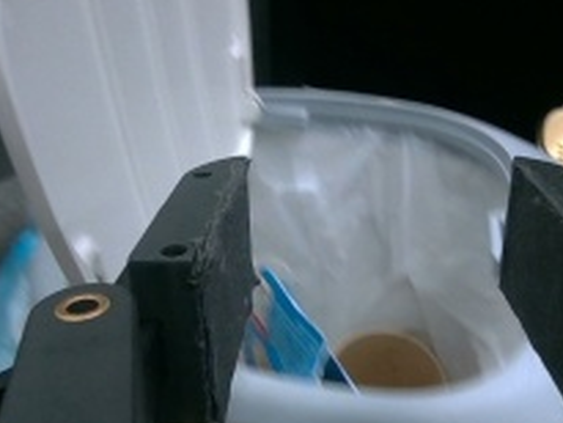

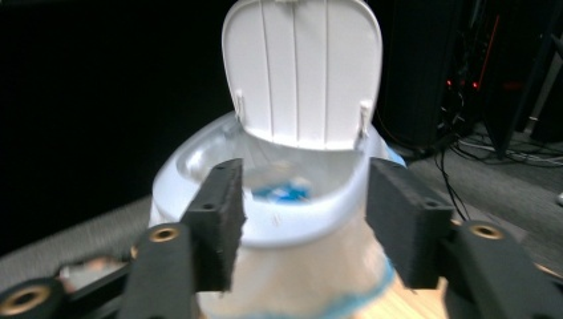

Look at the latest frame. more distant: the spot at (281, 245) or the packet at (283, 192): the packet at (283, 192)
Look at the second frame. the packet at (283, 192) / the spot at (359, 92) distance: 13.6 centimetres
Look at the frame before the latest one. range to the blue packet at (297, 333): 25.8 centimetres
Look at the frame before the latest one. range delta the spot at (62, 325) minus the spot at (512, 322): -22.1 centimetres
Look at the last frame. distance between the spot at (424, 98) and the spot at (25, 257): 204.5 centimetres
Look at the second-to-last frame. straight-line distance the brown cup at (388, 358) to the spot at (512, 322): 9.0 centimetres
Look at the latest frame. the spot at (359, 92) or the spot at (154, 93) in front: the spot at (359, 92)
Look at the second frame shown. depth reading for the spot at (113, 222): 139.2 centimetres
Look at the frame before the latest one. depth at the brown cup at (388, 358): 35.8 centimetres
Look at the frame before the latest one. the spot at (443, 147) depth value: 29.2 centimetres
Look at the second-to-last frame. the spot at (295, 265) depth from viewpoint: 34.3 centimetres
